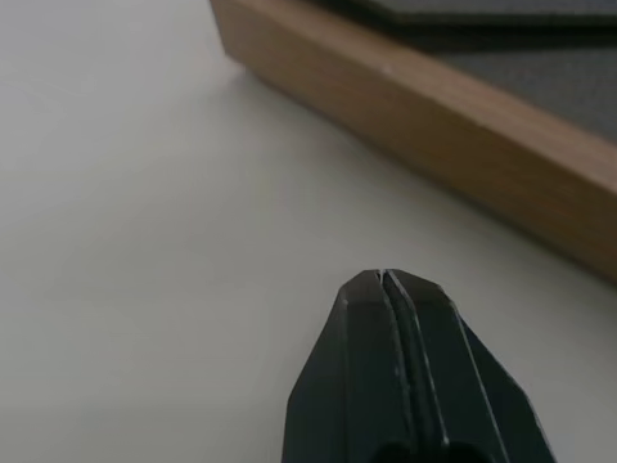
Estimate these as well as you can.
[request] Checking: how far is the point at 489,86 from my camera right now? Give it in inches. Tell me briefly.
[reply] I'd estimate 3.7 inches.
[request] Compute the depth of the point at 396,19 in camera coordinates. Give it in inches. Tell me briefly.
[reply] Looks like 3.9 inches.
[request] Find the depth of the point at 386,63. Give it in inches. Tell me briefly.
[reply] Roughly 3.9 inches.
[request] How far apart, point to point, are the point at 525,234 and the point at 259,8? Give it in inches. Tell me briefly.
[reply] 3.0 inches
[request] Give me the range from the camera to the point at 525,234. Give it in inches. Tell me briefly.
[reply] Looks like 4.1 inches.
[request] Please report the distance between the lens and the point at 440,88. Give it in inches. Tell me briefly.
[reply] Roughly 3.8 inches.
